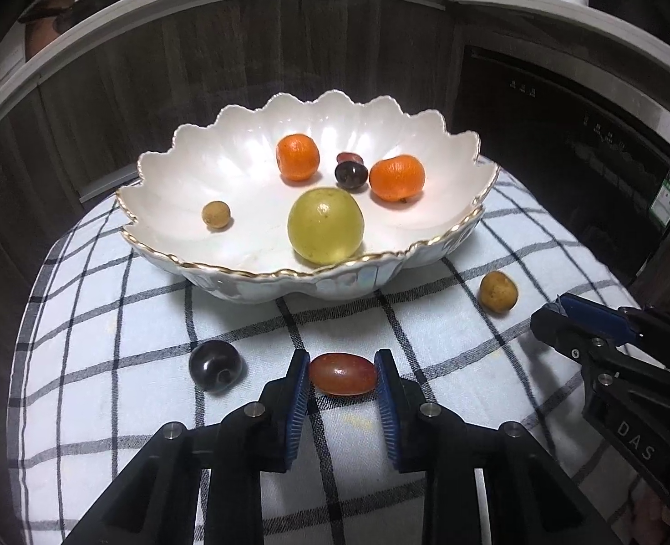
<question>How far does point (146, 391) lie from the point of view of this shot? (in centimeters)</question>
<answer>Roughly 12.4 cm from the viewpoint.</answer>
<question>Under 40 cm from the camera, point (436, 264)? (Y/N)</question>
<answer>Y.</answer>
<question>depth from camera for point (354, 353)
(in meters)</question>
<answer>Estimated at 0.147 m.</answer>
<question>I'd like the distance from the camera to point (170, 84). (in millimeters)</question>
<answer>I'd estimate 395 mm.</answer>
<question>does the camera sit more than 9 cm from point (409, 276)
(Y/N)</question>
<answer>Y.</answer>
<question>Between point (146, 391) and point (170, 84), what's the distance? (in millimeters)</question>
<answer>569 mm or so.</answer>
